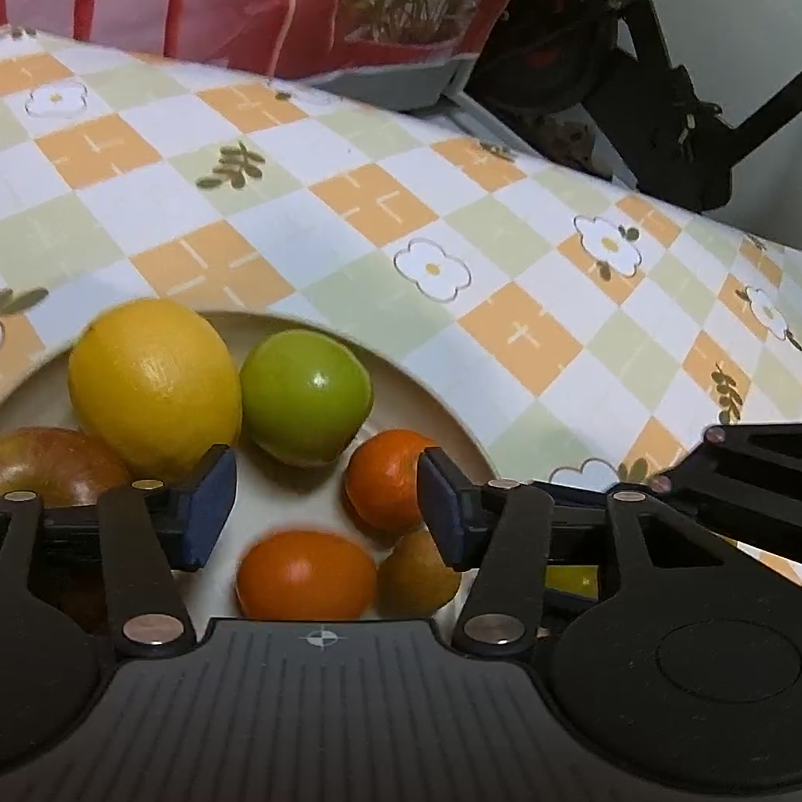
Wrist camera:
Q: To bring the lemon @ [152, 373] to the beige plate @ [277, 495], should the robot move it toward the left or the right side of the image?
A) right
B) left
A: A) right
Q: Toward which side of the frame must the lemon be moved to get to the green apple? Pick left or right.
A) right
B) left
A: A) right
Q: With fingers that open to 2 cm, is the green apple too wide for the gripper to close around it?
A) Yes
B) No
A: A) Yes
